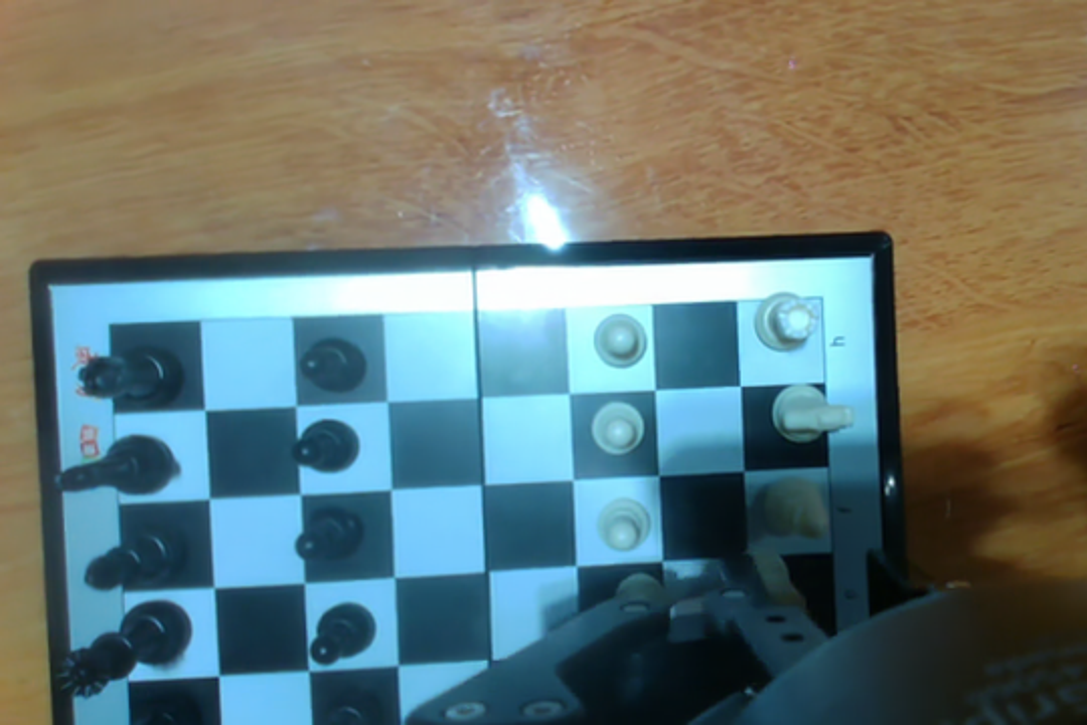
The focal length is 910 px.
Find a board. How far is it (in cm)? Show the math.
Position in the image: (480, 482)
Edge pixels: (43, 498), (896, 469)
Size in pixels = sqrt((896 - 43)**2 + (498 - 469)**2) = 853 px
True size ~ 21.7 cm
Depth = focal length * true size / size in pixels = 910 * 21.7 / 853 = 23.2 cm
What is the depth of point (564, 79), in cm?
24.8
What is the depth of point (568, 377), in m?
0.23
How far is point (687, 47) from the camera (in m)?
0.25
